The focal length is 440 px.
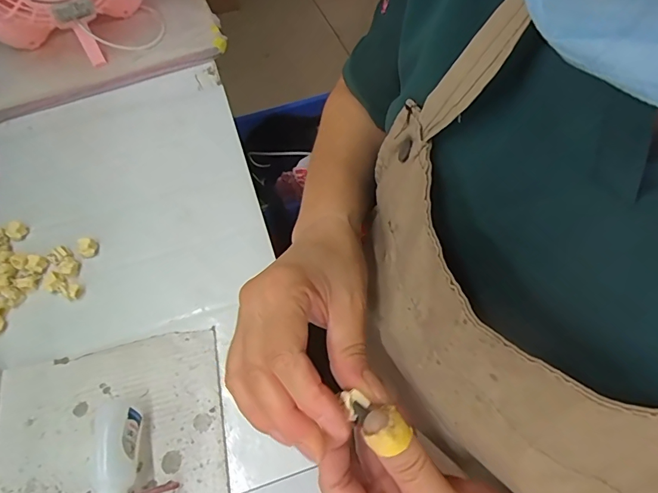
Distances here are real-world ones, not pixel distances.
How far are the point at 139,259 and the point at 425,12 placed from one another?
0.29 m

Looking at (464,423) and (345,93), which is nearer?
(464,423)

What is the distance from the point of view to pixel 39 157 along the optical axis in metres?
0.46

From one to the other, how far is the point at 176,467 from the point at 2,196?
12.39 inches

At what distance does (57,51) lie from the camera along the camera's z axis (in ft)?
1.79

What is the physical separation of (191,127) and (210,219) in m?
0.12

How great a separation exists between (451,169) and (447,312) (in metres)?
0.07

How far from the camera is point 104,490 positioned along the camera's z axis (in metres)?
0.26

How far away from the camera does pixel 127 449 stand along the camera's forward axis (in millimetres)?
275

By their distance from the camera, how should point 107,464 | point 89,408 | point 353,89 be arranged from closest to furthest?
point 107,464 < point 89,408 < point 353,89

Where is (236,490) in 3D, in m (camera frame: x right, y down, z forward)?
(-0.059, 0.155, 0.280)

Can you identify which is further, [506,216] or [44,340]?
[44,340]

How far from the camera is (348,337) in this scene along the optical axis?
0.23 m

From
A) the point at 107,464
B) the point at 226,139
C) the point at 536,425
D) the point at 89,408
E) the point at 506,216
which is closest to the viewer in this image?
the point at 536,425

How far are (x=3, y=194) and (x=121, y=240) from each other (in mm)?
132

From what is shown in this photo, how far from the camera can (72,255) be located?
1.243ft

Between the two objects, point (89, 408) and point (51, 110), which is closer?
point (89, 408)

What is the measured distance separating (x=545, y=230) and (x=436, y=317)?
5.8cm

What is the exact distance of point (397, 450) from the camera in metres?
0.20

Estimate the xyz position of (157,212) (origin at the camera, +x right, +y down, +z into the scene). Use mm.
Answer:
(-158, -31, 408)

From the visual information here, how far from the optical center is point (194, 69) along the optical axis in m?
0.52

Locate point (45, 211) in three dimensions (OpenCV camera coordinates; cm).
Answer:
(-26.5, -3.3, 41.3)

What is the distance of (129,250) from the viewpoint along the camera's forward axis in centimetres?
38.8
